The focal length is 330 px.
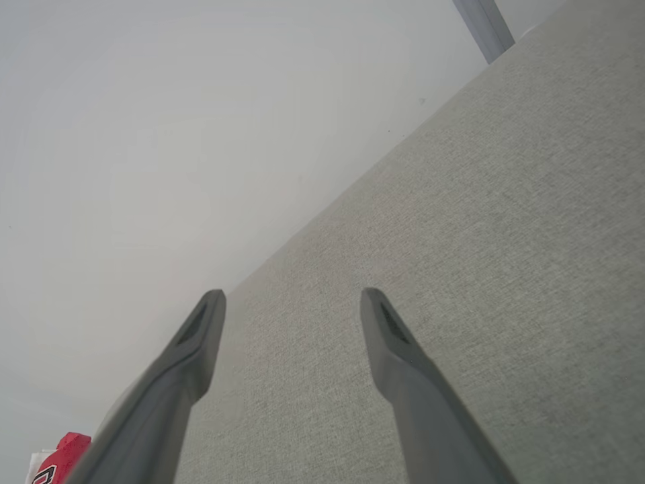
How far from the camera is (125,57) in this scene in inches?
18.02

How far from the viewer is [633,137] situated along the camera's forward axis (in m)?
0.199

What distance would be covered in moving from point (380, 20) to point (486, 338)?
1.573 ft

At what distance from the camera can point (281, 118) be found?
21.11 inches

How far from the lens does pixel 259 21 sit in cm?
46.4

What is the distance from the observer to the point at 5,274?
0.607 metres

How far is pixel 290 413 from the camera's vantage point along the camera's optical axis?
0.815ft

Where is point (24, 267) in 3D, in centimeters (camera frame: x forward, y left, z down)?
(60.5, 60.0, 5.1)

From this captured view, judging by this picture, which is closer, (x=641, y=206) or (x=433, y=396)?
(x=433, y=396)

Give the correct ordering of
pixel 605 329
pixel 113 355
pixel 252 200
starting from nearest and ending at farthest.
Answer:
pixel 605 329 < pixel 252 200 < pixel 113 355

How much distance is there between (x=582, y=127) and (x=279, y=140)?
0.415 metres

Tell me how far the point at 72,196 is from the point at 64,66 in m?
0.216

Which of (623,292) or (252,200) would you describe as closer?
(623,292)

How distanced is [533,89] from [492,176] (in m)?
0.098

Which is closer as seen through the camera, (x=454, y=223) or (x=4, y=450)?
(x=454, y=223)

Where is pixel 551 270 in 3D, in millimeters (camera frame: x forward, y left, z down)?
(186, -119, 15)

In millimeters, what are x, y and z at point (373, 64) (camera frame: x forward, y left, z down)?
(516, -77, -270)

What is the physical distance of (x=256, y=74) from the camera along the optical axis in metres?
0.497

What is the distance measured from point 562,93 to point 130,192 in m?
0.600

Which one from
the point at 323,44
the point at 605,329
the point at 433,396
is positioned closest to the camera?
the point at 433,396

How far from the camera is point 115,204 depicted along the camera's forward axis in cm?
56.7

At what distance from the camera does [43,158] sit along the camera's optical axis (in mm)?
509

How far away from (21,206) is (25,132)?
0.472 feet
